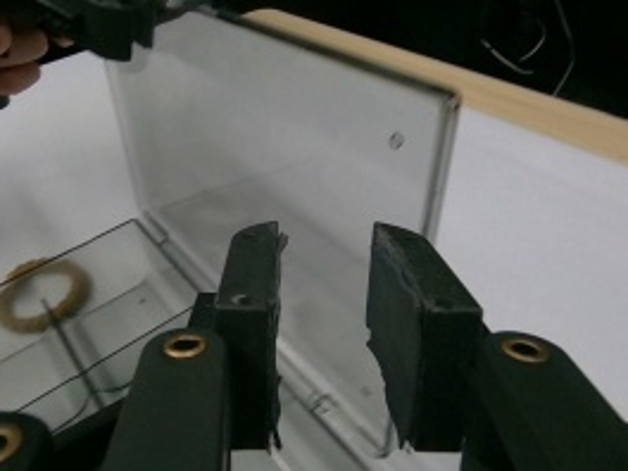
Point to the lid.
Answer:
(281, 155)

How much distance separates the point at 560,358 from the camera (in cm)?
7.0

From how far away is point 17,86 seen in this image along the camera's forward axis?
26.7 centimetres

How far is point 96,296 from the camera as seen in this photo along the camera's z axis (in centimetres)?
29.0

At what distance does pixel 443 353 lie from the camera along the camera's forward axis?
7.5cm

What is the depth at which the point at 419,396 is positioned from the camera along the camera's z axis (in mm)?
77

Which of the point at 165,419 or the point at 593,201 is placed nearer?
the point at 165,419

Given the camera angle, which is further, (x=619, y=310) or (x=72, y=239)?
(x=72, y=239)

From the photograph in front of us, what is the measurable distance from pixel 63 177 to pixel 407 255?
14.84 inches

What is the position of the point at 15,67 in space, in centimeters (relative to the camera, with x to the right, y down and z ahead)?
(-15.9, -9.0, 26.1)

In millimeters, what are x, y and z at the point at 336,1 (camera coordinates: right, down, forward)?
(64, -690, 1515)

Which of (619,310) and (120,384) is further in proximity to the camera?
(619,310)

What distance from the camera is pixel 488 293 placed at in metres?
0.28

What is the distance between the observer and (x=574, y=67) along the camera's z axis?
175.2 cm

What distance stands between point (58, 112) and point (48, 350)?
0.976 feet

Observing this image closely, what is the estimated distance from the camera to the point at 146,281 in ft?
0.99

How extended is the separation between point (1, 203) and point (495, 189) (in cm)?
35.8

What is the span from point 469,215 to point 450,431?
0.881 feet
